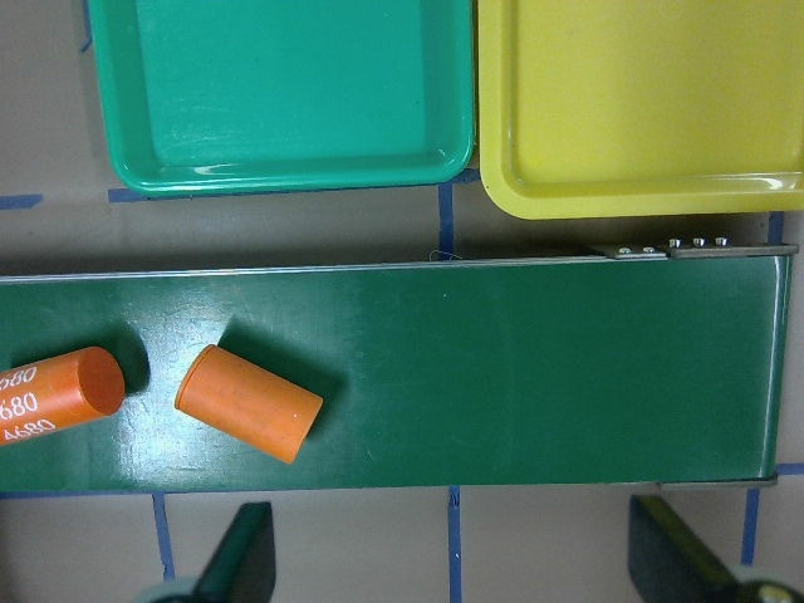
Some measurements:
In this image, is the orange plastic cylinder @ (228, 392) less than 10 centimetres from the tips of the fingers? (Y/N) N
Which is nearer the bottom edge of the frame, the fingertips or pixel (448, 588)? pixel (448, 588)
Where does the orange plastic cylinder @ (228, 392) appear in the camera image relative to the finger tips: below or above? above
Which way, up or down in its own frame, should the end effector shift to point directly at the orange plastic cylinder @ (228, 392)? down
